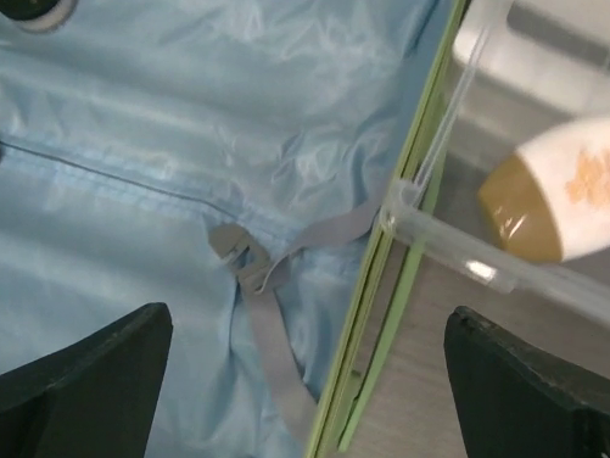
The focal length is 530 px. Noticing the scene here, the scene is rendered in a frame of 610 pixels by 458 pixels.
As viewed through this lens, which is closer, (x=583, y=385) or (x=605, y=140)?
(x=583, y=385)

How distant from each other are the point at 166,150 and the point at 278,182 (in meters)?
0.093

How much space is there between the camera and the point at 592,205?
0.235 metres

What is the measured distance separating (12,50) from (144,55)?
103mm

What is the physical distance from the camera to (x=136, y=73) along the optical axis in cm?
42.4

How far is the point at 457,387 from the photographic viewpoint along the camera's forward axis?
131 millimetres

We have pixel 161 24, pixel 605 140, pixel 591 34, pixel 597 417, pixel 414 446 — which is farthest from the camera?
pixel 161 24

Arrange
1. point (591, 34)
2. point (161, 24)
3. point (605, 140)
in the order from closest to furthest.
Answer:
point (591, 34)
point (605, 140)
point (161, 24)

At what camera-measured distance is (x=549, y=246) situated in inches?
9.38

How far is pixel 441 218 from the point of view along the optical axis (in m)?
0.401

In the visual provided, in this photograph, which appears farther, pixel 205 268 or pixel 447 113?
pixel 205 268

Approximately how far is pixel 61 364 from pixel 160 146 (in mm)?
331

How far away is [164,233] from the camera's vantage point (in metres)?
0.403

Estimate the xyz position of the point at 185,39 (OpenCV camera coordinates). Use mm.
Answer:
(-95, -151, 429)

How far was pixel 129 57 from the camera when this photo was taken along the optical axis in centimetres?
42.9

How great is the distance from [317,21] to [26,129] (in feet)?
0.804

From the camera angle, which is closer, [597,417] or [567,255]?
[597,417]

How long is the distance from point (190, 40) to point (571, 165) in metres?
0.311

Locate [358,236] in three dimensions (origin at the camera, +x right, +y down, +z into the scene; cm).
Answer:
(3.4, 0.5, 33.5)

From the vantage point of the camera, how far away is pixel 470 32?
10.95 inches

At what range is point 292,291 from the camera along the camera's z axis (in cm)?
36.5

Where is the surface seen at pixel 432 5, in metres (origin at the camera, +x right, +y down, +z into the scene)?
(0.086, -0.149, 0.357)

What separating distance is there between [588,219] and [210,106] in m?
0.282
